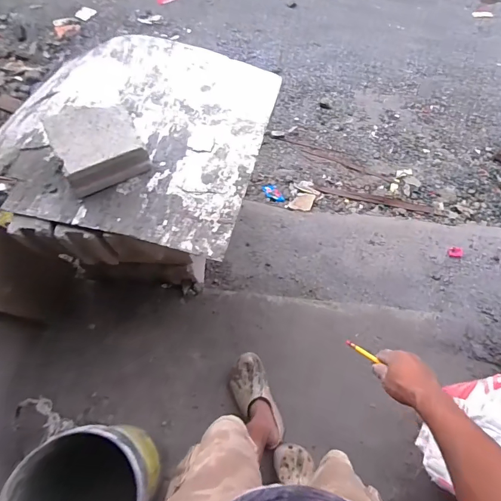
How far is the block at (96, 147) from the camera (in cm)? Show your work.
Edge pixels: (68, 106), (110, 187)
Actual size ≈ 23.3 cm
Size in pixels = √((110 − 68)² + (187 − 106)²) = 91 px
Focal length ≈ 380 px
Distance = focal length × actual size / size in pixels = 380 × 23.3 / 91 = 97.3 cm
